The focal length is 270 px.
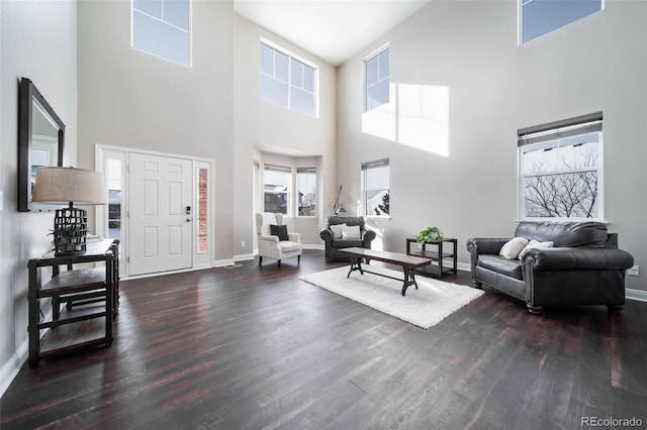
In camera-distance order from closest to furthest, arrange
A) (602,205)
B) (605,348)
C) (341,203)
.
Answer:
(605,348), (602,205), (341,203)

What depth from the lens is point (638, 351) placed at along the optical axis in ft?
6.23

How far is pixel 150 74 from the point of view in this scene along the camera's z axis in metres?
4.14

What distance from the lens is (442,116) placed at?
4.83 metres

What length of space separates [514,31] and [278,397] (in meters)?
5.54

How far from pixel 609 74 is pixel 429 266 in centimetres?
332

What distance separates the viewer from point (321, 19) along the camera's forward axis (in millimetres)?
5391

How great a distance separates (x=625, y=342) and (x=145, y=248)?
215 inches

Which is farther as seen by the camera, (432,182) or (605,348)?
(432,182)

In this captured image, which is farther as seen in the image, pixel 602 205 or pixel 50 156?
pixel 602 205

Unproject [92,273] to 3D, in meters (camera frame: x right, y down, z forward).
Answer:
(-1.97, 0.50, 2.27)

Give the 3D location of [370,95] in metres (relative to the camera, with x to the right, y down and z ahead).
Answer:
(1.12, -2.85, 6.32)

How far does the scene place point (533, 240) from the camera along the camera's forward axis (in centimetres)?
321

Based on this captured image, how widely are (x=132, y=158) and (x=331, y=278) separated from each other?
347 cm

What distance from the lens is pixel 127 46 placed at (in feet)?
13.0

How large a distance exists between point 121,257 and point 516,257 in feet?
17.5

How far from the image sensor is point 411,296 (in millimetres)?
3084

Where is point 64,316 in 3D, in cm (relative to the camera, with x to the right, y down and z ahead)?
(-250, 98, 256)

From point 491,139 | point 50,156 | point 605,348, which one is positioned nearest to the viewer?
point 605,348

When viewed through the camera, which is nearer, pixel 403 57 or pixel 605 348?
pixel 605 348

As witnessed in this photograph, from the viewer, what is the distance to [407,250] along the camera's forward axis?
14.6 feet

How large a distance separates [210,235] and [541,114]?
18.0 feet

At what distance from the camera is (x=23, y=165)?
1813 mm
